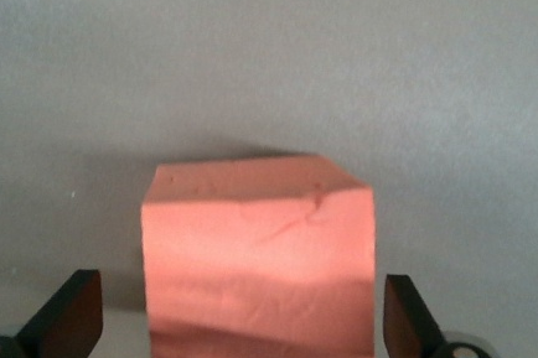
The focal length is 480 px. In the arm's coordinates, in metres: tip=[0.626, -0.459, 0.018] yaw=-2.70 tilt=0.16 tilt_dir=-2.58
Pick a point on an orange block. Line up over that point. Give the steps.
Orange block: pixel (260, 283)
Where the gripper would land: (243, 302)
Error right in the image ~ 0.001 m
Error up in the image ~ 0.022 m
Image right, in the arm's axes = (cos(yaw), sin(yaw)) = (cos(-2.70), sin(-2.70)) = (-0.904, -0.427)
Image up, in the arm's axes = (-sin(yaw), cos(yaw)) = (0.427, -0.904)
Move = error right * image right + error up * image up = 0.001 * (-0.904, -0.427) + 0.022 * (0.427, -0.904) = (0.008, -0.020) m
New position = tip + move = (0.626, -0.459) + (0.008, -0.020) = (0.634, -0.479) m
Length of the move = sqrt(0.008**2 + (-0.020)**2) = 0.022 m
Already lined up (within 0.02 m)? 0.022 >= 0.02, so no
